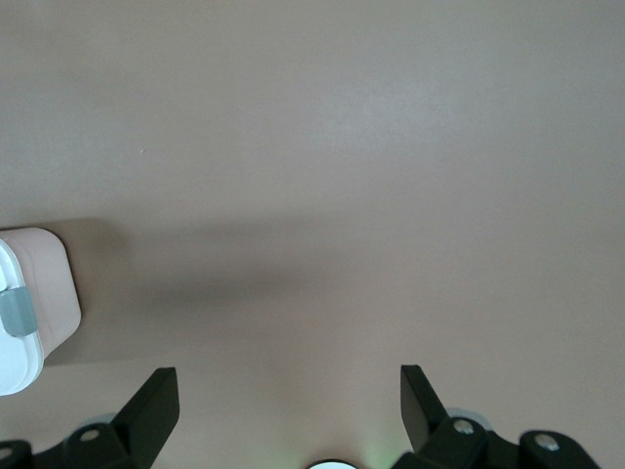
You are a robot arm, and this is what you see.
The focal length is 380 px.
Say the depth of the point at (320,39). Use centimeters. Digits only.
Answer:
55.5
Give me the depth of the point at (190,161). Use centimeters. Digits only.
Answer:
59.8
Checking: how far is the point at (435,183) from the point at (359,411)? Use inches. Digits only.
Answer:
16.7
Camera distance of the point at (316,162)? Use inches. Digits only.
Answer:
23.3
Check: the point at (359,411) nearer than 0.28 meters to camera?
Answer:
no
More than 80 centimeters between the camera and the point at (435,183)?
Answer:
no
